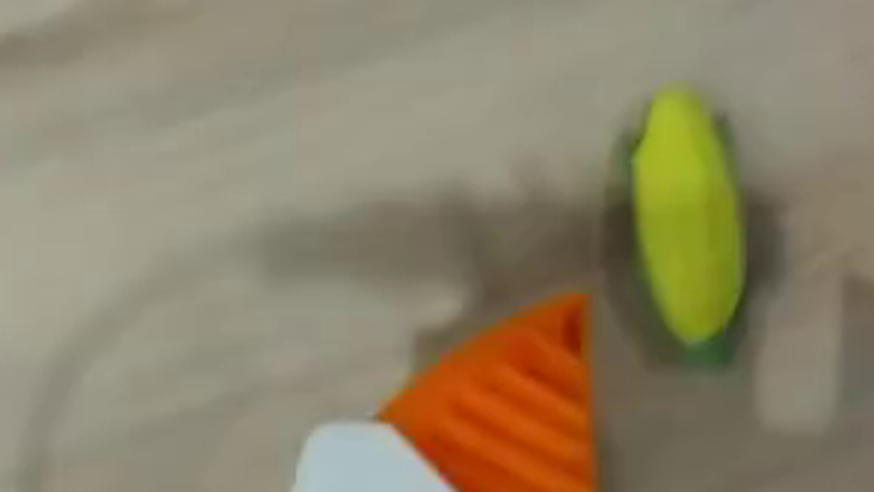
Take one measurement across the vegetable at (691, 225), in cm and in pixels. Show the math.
Real size ≈ 3.8 cm
Endpoints: (629, 225), (745, 225)
Size in the image = 745 - 629 = 116 px
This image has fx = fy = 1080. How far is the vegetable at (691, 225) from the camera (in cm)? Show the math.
Depth = focal length × real size / size in the image = 1080 × 3.8 / 116 = 35.4 cm
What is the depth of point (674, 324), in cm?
35.2
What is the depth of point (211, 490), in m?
0.358
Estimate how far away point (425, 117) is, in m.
0.379
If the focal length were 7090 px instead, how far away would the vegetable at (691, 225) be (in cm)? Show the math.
Depth = focal length × real size / size in the image = 7090 × 3.8 / 116 = 232.3 cm
